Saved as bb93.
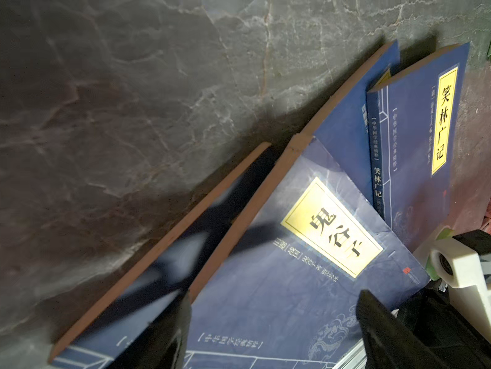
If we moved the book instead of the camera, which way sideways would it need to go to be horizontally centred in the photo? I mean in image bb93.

Left.

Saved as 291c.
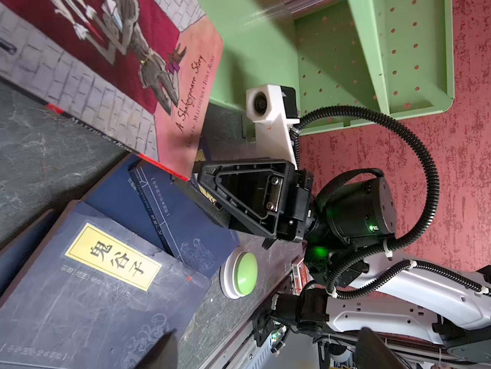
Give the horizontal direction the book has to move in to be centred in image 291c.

Right.

